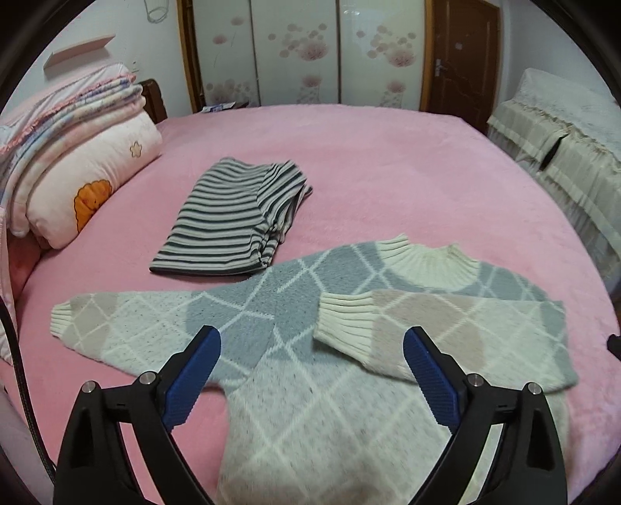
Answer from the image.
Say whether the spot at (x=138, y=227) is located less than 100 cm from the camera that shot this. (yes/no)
Yes
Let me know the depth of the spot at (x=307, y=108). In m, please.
Around 1.118 m
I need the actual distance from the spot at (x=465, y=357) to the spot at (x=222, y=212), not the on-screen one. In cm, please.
Around 42.4 cm
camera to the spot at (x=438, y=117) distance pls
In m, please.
Around 1.019 m
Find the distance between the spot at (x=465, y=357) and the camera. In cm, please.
Around 21.4 cm
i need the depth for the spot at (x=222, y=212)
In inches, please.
Around 15.7 in
